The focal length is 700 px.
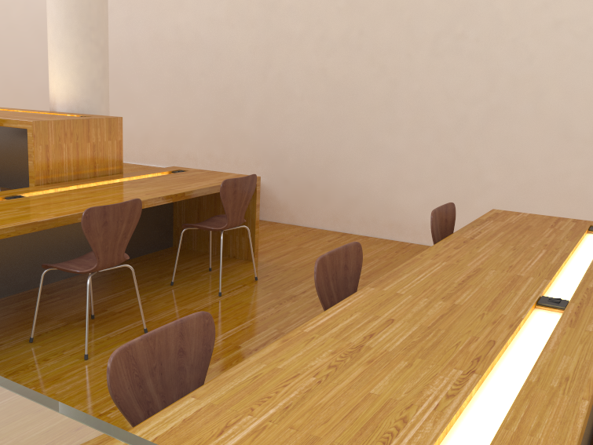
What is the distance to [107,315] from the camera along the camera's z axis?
3.72 m

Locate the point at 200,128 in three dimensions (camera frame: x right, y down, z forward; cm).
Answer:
(-90, -89, 653)

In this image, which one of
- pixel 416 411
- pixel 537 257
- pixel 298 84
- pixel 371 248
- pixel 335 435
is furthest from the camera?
pixel 298 84

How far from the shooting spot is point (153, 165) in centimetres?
687

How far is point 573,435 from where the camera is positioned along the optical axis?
1.41 meters

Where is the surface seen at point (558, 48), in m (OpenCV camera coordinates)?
(1.84, -1.23, 4.95)

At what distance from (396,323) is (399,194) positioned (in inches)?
148

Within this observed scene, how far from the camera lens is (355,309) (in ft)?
6.95

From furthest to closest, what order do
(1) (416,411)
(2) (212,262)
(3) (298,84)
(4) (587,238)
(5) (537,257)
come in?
1. (3) (298,84)
2. (2) (212,262)
3. (4) (587,238)
4. (5) (537,257)
5. (1) (416,411)

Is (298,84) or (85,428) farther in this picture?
(298,84)

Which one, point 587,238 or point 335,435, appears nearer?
point 335,435

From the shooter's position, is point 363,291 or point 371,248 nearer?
point 363,291

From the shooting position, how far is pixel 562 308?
2253 millimetres

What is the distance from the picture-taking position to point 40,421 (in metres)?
1.09

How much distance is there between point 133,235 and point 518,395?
3.65 metres

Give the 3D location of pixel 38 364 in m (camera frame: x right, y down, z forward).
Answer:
(-1.14, 0.63, 3.06)

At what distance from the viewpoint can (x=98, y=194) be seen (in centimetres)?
388

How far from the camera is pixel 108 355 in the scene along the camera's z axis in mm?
3185

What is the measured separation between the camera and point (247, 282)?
4.43m

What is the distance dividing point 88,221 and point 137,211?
322mm

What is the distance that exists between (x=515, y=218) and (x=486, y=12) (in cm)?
212

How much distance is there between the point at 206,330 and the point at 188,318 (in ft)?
0.24

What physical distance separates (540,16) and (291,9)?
6.64ft
